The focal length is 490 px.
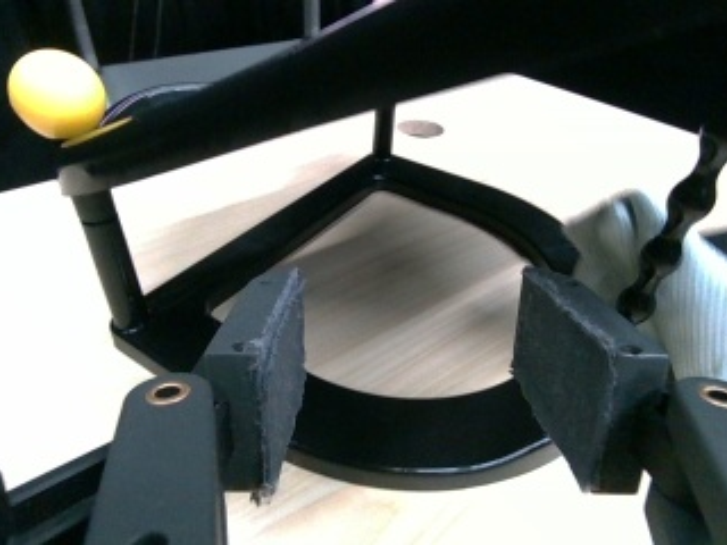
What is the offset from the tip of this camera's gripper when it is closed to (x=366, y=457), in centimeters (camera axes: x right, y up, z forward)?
(-0.9, -7.1, 9.5)

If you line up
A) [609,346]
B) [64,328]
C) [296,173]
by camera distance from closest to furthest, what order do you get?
[609,346] → [64,328] → [296,173]

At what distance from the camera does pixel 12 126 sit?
119.4 cm

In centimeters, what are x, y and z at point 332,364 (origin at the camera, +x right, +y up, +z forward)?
(-1.6, -4.8, 26.0)

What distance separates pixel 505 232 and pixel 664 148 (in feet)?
0.893

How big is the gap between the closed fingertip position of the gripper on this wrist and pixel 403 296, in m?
0.192

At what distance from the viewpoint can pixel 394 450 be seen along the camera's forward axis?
212 mm

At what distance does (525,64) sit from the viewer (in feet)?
0.326

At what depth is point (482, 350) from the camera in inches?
10.74

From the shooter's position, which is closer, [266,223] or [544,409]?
[544,409]

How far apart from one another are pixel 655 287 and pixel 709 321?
26mm

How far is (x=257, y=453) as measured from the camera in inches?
2.90

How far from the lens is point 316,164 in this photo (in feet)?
1.428

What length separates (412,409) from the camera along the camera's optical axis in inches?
9.02

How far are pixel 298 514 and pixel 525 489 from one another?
9.7 cm

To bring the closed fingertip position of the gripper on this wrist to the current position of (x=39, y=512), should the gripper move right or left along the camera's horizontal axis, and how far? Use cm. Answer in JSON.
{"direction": "left", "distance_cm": 4.9}

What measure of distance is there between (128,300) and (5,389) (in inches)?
2.83

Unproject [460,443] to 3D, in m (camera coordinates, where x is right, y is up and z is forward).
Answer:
(0.042, -0.075, 0.215)

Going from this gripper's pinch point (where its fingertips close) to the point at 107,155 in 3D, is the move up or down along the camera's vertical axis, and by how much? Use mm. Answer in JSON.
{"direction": "up", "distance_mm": 49}

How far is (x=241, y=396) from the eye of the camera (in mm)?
71

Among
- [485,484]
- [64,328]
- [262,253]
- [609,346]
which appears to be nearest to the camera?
[609,346]

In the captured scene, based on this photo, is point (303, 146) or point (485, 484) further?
point (303, 146)

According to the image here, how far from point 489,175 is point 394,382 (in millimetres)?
252

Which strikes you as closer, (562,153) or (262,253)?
(262,253)

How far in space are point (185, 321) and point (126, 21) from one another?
66.46 inches

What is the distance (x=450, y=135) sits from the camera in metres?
0.500

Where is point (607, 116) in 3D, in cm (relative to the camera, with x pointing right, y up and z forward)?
(28.2, 18.0, 56.3)
